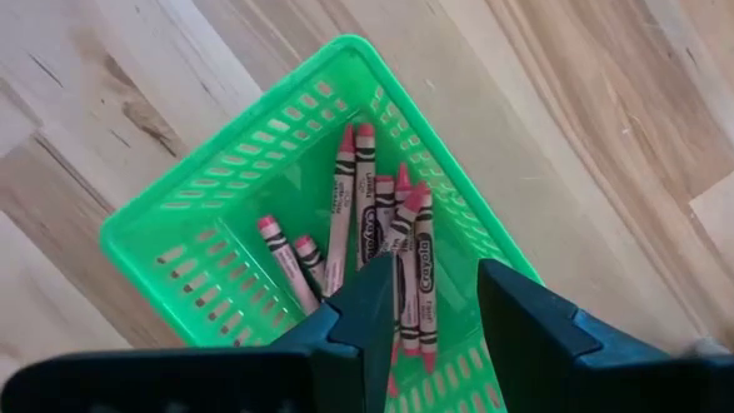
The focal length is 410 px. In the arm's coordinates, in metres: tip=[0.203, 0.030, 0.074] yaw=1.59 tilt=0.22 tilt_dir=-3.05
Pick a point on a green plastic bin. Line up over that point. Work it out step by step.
Green plastic bin: pixel (188, 228)
Going straight down, the gripper lands at: (434, 220)
Gap right in the image ≈ -0.103 m
Gap up in the image ≈ 0.000 m
Image right, in the arm's axes = (cos(yaw), sin(yaw)) = (cos(1.59), sin(1.59)) = (-0.019, 1.000)
Image up, in the arm's axes = (-sin(yaw), cos(yaw)) = (-1.000, -0.019)
Move = gap right × image right + gap up × image up = -0.103 × (-0.019, 1.000) + 0.000 × (-1.000, -0.019) = (0.002, -0.103) m
Goal = tip + move = (0.203, 0.030) + (0.002, -0.103) = (0.205, -0.073) m
Distance to move = √(0.002² + (-0.103)²) = 0.103 m
Lined up before moving (within 0.02 m)? 0.103 ≥ 0.02, so no
